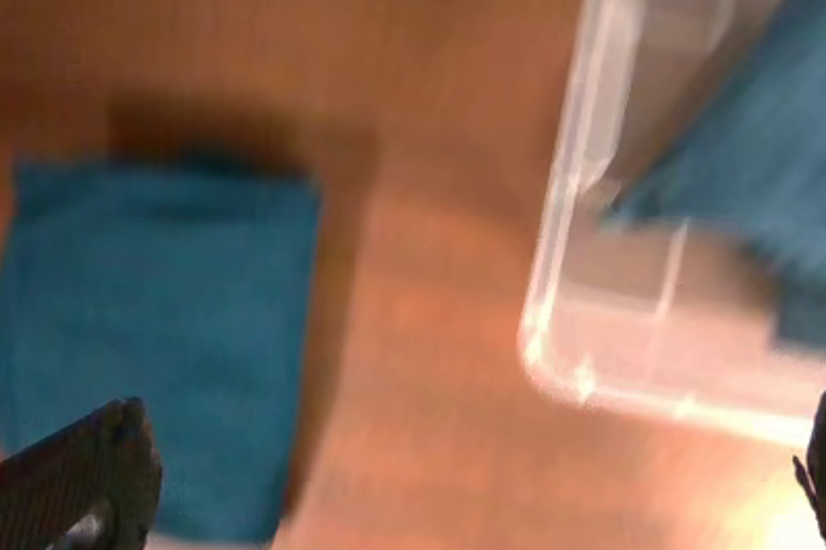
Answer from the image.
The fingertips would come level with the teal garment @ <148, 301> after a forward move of 250 millimetres.
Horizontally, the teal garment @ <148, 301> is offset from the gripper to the left.
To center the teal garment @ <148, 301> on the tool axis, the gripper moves 198 millimetres to the left and 156 millimetres down.
